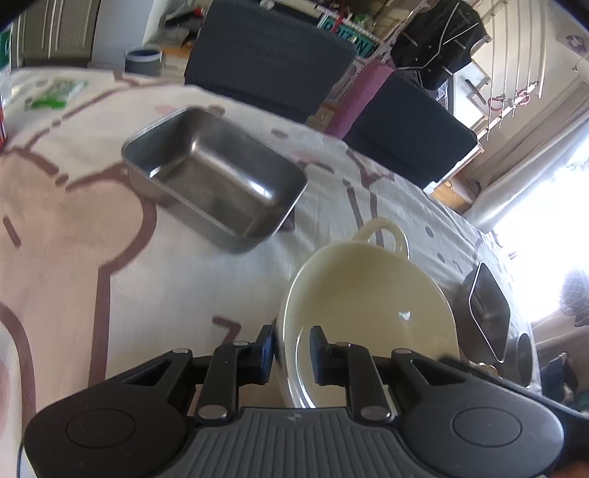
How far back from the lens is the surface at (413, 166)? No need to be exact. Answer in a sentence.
The depth of the surface at (413, 166) is 85 cm.
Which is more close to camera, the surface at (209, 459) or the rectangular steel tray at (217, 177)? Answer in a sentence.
Measured from the camera, the closer of the surface at (209, 459) and the rectangular steel tray at (217, 177) is the surface at (209, 459).
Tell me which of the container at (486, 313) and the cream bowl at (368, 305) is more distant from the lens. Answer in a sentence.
Ranking the container at (486, 313) and the cream bowl at (368, 305) by depth, the farther comes out as the container.
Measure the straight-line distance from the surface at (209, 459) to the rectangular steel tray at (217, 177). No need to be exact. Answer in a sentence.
The distance from the surface at (209, 459) to the rectangular steel tray at (217, 177) is 24 cm.
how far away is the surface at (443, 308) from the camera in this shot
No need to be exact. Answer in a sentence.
The scene depth at the surface at (443, 308) is 19 cm.
